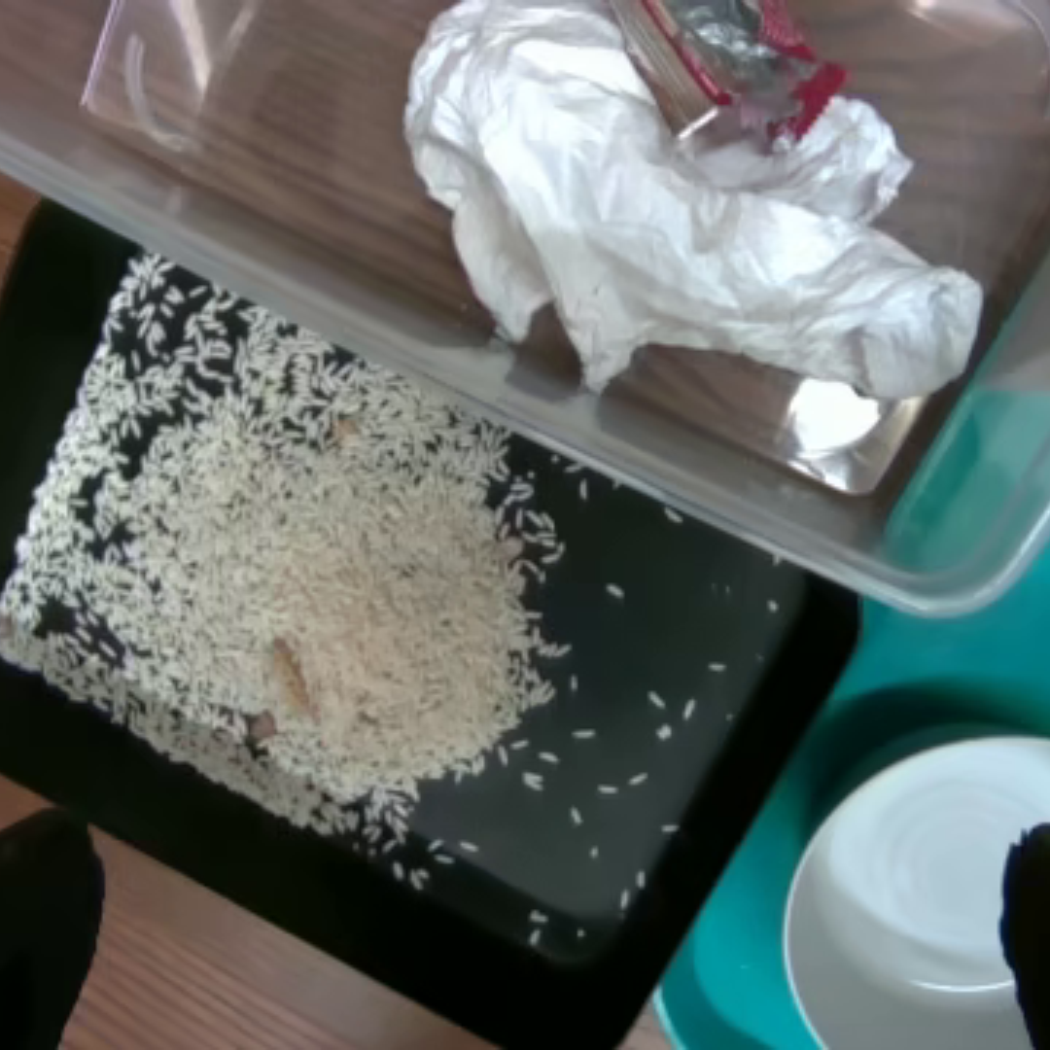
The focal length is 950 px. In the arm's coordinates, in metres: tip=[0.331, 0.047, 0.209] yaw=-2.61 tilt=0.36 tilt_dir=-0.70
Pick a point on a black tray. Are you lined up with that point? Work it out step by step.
Black tray: at (724, 608)
Where the gripper would land: (637, 553)
Error right in the picture ≈ 0.028 m
Error up in the picture ≈ -0.017 m
Picture right, in the arm's axes = (cos(yaw), sin(yaw)) = (cos(-2.61), sin(-2.61)) = (-0.862, -0.507)
Picture up, in the arm's axes = (-sin(yaw), cos(yaw)) = (0.507, -0.862)
Move = error right · picture right + error up · picture up = 0.028 · (-0.862, -0.507) + (-0.017) · (0.507, -0.862) = (-0.033, 0.000) m
New position = tip + move = (0.331, 0.047) + (-0.033, 0.000) = (0.298, 0.047) m
Distance to move = √((-0.033)² + 0.000²) = 0.033 m
Lined up (within 0.02 m)? 0.033 ≥ 0.02, so no
